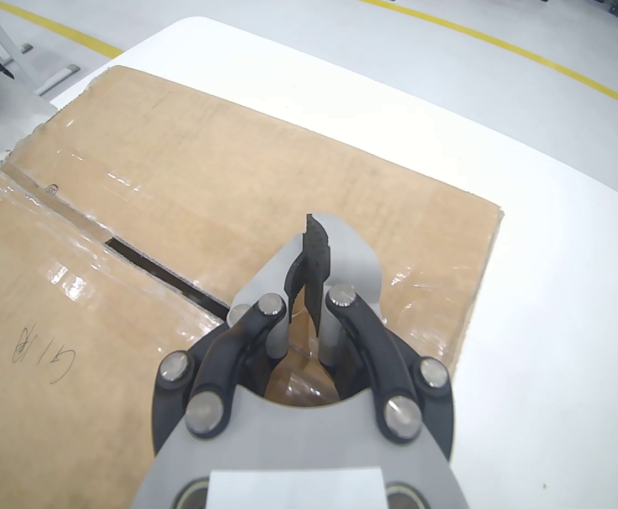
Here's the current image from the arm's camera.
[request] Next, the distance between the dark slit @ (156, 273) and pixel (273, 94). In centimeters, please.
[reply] approx. 39.5 centimeters
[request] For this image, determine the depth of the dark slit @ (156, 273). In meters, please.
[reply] approx. 0.134 meters
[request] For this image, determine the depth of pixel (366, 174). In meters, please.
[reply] approx. 0.149 meters
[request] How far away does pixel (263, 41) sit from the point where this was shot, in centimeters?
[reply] approx. 47.5 centimeters
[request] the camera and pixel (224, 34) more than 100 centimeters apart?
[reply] no
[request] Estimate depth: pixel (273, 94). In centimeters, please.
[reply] approx. 41.5 centimeters
